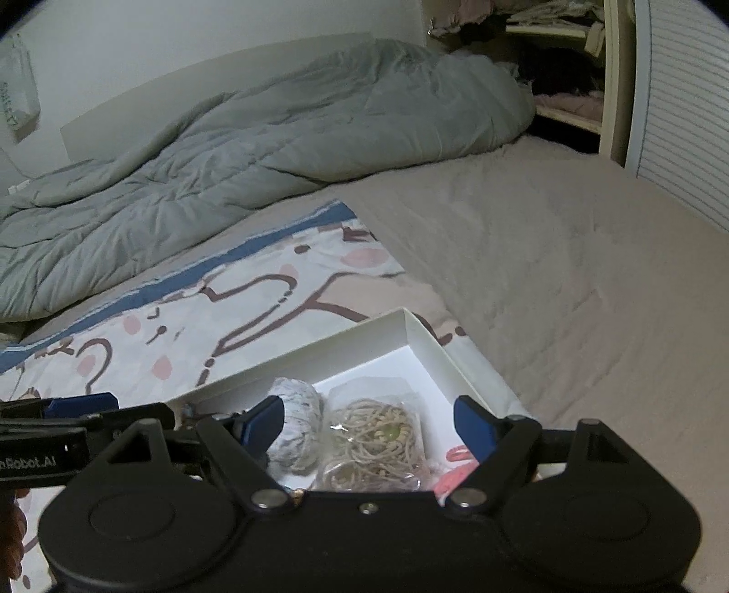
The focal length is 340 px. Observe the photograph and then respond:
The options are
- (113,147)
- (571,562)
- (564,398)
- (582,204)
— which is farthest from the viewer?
(113,147)

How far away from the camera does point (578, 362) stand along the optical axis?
31.1 centimetres

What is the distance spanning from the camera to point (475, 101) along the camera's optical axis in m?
0.72

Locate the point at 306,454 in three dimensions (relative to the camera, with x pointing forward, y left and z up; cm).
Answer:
(24.3, 5.0, -10.6)

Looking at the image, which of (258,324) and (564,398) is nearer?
(564,398)

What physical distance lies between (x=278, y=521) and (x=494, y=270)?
1.427ft

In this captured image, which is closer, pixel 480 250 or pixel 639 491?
pixel 639 491

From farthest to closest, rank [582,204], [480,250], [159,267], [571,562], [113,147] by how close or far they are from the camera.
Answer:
[113,147] > [159,267] > [582,204] > [480,250] > [571,562]

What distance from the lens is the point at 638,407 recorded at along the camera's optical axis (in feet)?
0.83

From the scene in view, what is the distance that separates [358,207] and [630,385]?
1.696 ft

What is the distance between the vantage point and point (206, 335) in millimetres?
396

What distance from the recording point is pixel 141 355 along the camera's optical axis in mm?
384

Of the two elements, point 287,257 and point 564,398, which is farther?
point 287,257

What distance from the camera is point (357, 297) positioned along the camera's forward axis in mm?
390

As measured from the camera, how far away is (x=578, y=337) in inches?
13.10

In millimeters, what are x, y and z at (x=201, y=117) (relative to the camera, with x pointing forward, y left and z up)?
(777, 500, 583)

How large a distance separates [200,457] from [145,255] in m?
0.68

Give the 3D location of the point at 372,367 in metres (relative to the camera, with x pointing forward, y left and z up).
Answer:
(0.327, -0.001, -0.049)

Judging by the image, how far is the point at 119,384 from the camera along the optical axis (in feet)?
1.15

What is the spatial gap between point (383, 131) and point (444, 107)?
0.19m

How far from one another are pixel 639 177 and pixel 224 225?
989 mm

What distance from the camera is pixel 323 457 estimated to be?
22.3 cm

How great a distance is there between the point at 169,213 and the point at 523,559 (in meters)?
0.75
